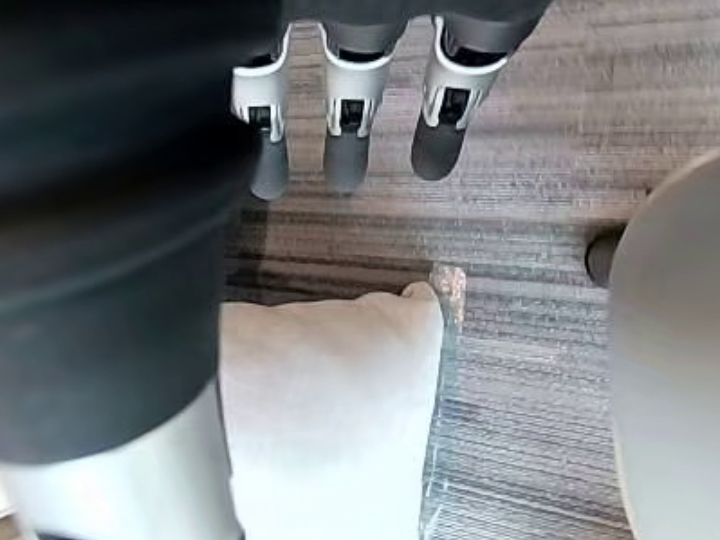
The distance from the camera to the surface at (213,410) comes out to 7 centimetres.
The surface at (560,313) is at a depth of 54 centimetres.
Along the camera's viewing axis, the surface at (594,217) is 53 centimetres out.
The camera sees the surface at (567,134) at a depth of 53 centimetres.
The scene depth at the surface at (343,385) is 46 centimetres.
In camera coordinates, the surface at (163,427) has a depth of 6 centimetres.
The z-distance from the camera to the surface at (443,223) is 58 centimetres.
